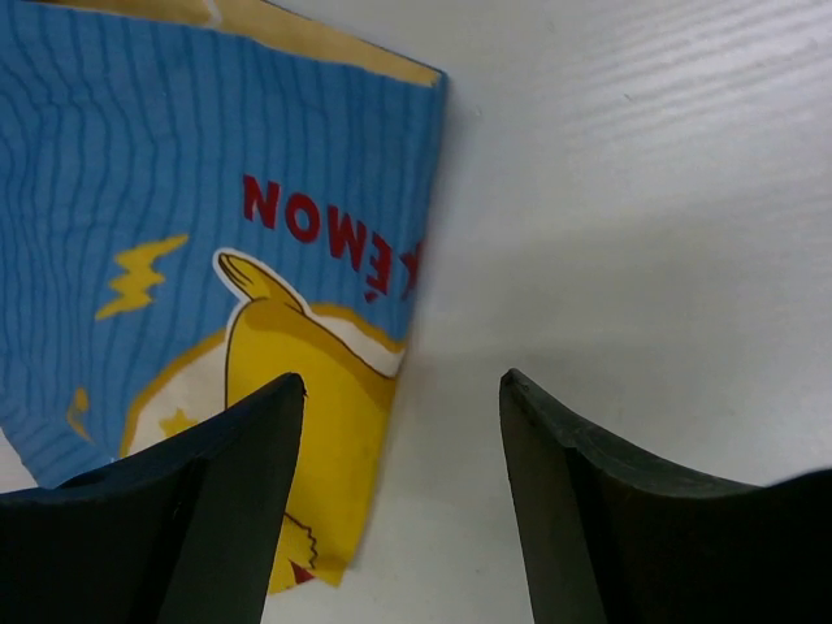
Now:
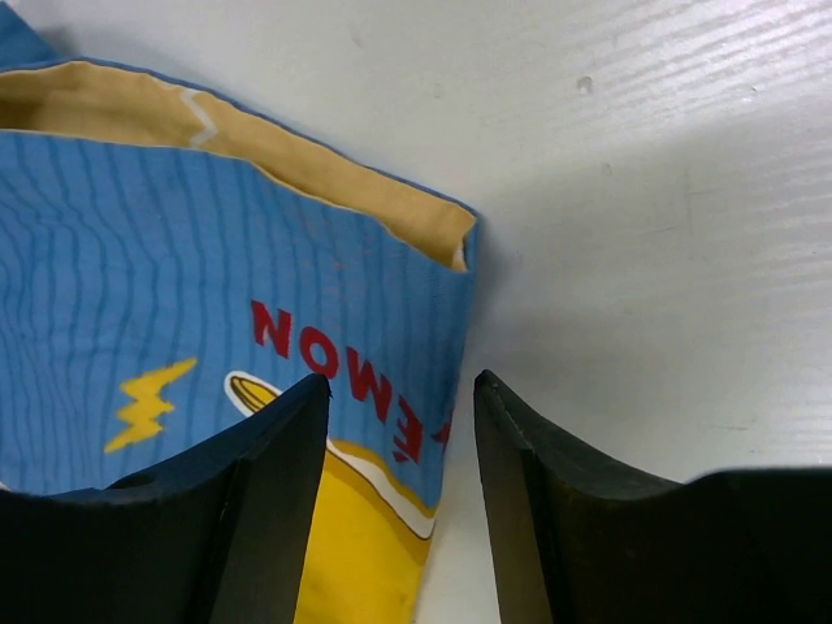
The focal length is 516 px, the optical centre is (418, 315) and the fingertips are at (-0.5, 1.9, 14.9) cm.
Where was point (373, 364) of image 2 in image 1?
[351, 214]
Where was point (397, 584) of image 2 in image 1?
[362, 440]
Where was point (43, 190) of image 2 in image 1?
[59, 62]
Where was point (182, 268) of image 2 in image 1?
[181, 149]
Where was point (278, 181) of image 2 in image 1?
[277, 48]
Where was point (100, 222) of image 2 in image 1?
[110, 99]
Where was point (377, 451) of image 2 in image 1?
[350, 304]
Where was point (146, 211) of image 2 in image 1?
[154, 88]
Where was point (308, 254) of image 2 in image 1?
[299, 120]
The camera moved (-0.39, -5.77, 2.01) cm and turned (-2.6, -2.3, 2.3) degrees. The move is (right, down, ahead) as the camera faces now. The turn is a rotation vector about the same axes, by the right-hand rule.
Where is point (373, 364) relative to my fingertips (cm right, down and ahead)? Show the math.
Match in image 1: (351, 214)
Lens distortion: small
Without the rotation = (351, 214) rotated by (2.6, 2.3, -2.3) degrees = (367, 192)
Shift in y = 192 - 364 = -172 px
Pixels from centre = 192 - 315 = -123 px
Depth = (focal length * move down - pixels from centre * move ahead) / shift = (516 * (-5.77) - (-123) * 2.01) / (-172) = (-2977.32 - (-247.23)) / (-172) = -2730.09 / (-172) = 15.9 cm
Right of the camera = (x - centre x) * depth / focal length = (373 - 418) * 15.9 / 516 = -1.4 cm
Down from the camera = (y - centre y) * depth / focal length = (364 - 315) * 15.9 / 516 = 1.5 cm
Offset = (right, down, depth) - fingertips = (-1.4, 1.5, 15.9) - (-0.5, 1.9, 14.9) = (-0.9, -0.4, 1.0) cm
Between the fingers? maybe
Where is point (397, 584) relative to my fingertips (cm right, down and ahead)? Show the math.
Match in image 1: (362, 440)
Lens distortion: small
Without the rotation = (362, 440) rotated by (2.6, 2.3, -2.3) degrees = (388, 417)
Shift in y = 417 - 584 = -167 px
Pixels from centre = 417 - 315 = 102 px
Depth = (focal length * move down - pixels from centre * move ahead) / shift = (516 * (-5.77) - 102 * 2.01) / (-167) = (-2977.32 - 205.02) / (-167) = -3182.34 / (-167) = 19.1 cm
Right of the camera = (x - centre x) * depth / focal length = (397 - 418) * 19.1 / 516 = -0.8 cm
Down from the camera = (y - centre y) * depth / focal length = (584 - 315) * 19.1 / 516 = 10.0 cm
Offset = (right, down, depth) - fingertips = (-0.8, 10.0, 19.1) - (-0.5, 1.9, 14.9) = (-0.3, 8.1, 4.2) cm
Between the fingers? no
